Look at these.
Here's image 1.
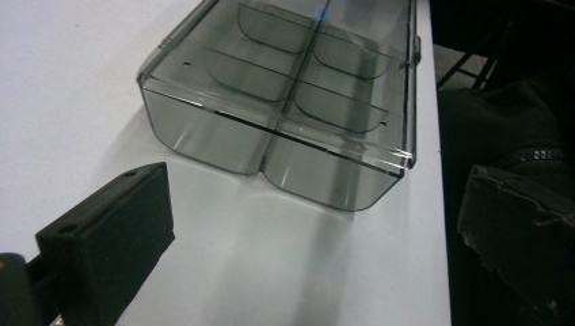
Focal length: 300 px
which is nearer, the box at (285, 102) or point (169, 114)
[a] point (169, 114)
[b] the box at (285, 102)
[a]
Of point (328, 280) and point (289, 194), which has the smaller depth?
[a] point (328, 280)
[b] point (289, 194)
[a]
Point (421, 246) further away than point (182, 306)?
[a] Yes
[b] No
[a]
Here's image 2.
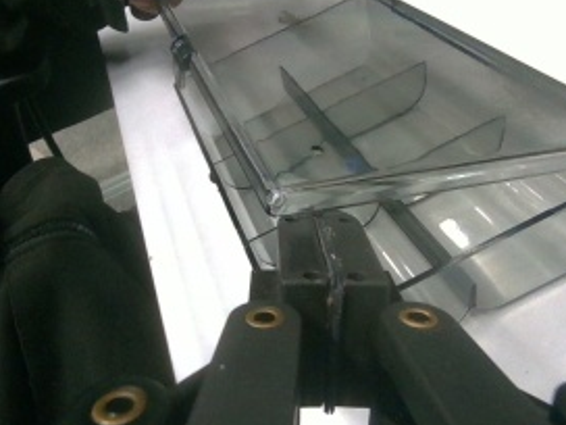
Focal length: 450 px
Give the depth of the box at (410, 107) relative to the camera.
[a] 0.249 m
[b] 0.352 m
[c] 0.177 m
[a]
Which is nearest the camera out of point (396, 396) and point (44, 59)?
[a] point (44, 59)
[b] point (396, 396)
[b]
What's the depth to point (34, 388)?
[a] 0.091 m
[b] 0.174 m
[b]
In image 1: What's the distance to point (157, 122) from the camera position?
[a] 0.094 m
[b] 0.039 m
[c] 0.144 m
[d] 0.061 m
[c]
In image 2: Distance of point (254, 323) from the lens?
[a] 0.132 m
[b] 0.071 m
[b]
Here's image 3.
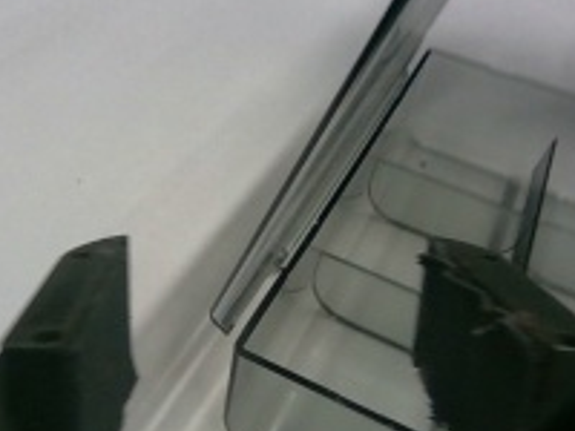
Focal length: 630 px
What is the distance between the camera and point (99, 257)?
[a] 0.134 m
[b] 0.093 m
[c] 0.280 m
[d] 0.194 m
[b]
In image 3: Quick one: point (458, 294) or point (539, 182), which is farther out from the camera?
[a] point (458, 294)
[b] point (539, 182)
[b]
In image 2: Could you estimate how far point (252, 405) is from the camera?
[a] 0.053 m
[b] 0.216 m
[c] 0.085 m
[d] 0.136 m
[a]
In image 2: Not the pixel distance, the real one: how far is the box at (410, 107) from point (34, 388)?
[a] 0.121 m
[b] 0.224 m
[b]
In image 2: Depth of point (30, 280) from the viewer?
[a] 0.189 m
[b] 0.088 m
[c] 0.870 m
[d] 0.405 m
[a]
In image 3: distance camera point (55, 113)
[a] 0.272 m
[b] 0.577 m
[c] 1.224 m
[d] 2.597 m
[a]
